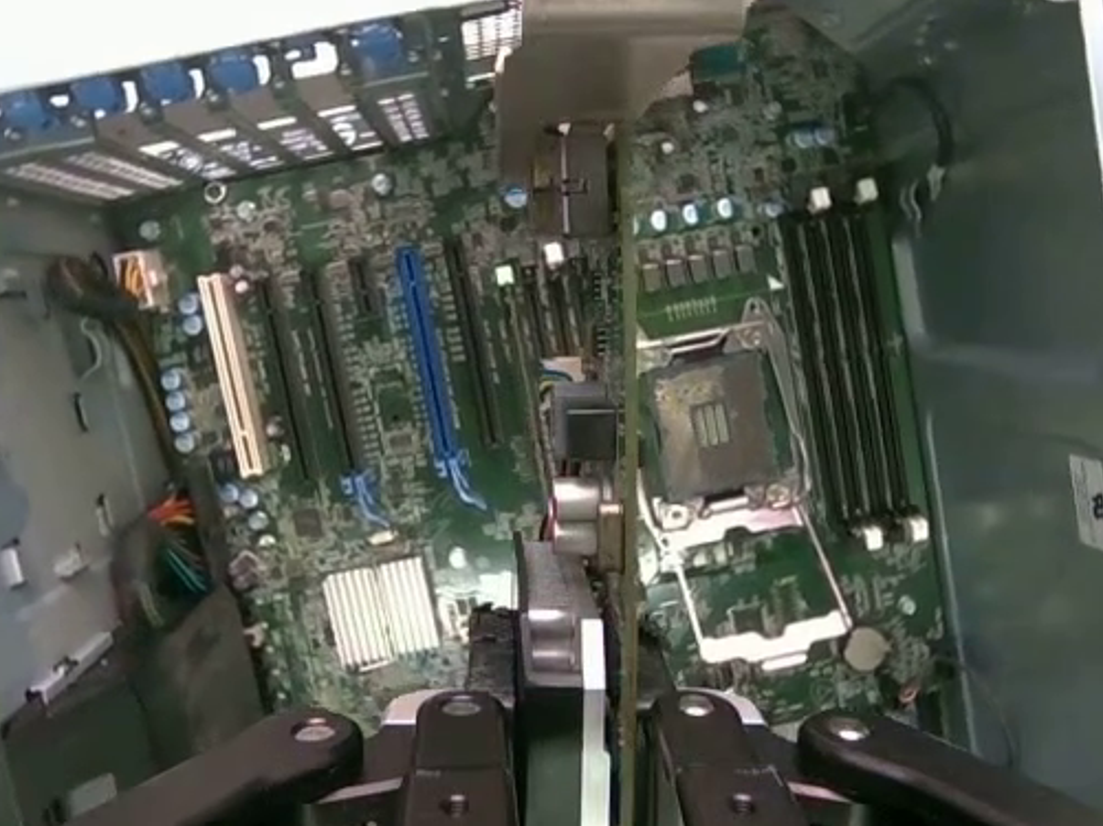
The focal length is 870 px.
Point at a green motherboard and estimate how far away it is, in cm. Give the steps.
Pixel: (412, 320)
Edge pixels: (224, 515), (902, 339)
Size in pixels = √((902 - 224)² + (515 - 339)²) = 700 px
Physical size ≈ 30.4 cm
Distance from the camera = focal length · physical size / size in pixels = 870 · 30.4 / 700 = 37.8 cm
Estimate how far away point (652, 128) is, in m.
0.37
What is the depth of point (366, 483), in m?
0.37
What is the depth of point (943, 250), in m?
0.34
